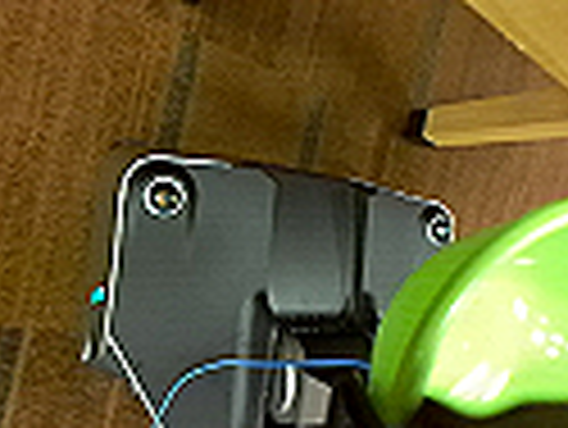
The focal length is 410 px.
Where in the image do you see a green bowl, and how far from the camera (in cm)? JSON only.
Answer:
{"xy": [552, 307], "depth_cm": 16.0}

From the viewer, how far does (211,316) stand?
61.5cm

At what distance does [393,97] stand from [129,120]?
668mm

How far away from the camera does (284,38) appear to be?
3.082 ft

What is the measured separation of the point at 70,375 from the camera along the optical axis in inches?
32.23

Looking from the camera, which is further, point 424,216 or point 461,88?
point 461,88

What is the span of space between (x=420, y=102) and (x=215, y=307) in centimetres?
83.9

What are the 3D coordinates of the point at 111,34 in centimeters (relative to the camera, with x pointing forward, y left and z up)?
(78.4, 32.4, 33.8)

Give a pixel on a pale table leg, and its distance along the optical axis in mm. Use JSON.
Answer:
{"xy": [506, 120], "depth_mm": 881}

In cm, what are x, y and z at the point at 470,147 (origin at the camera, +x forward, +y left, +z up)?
(125.4, -57.3, 20.3)

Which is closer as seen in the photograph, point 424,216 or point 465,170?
point 424,216

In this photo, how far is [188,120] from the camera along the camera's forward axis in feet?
2.845

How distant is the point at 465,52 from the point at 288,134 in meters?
0.622

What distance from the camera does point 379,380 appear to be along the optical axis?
12.8 centimetres

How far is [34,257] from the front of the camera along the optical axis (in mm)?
771

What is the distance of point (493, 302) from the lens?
16.5cm

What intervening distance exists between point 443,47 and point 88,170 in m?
0.967

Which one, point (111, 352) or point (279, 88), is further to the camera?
point (279, 88)

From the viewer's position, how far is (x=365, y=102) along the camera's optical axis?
105.8cm
